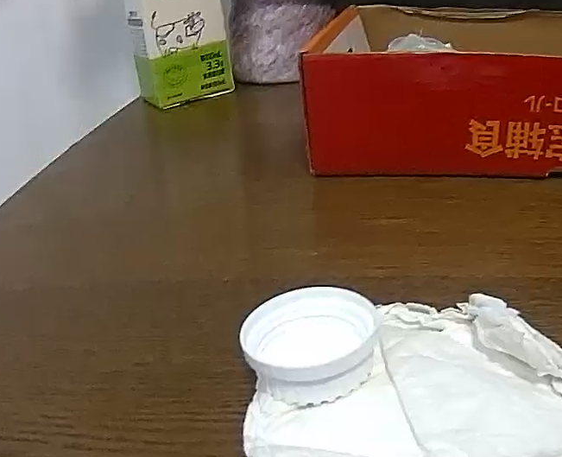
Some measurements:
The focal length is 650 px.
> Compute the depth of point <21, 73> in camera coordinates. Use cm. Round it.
77 centimeters
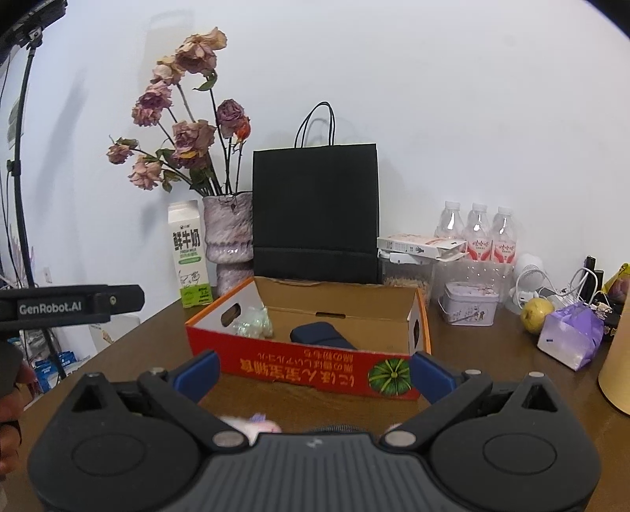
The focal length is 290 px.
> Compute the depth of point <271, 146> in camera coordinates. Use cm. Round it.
62 centimeters
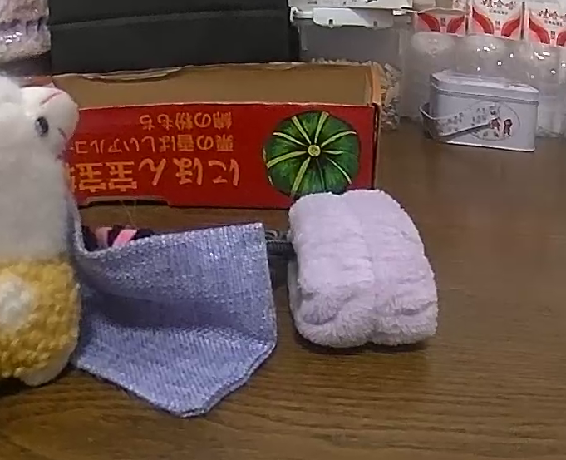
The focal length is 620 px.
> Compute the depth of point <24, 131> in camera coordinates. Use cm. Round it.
19 centimeters
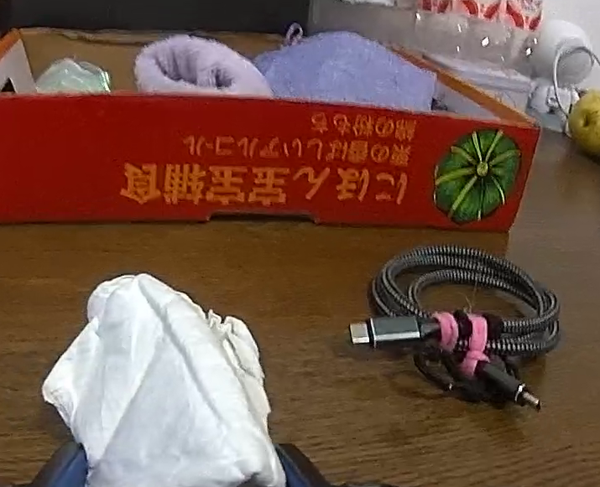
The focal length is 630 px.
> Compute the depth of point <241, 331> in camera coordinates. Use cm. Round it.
17 centimeters
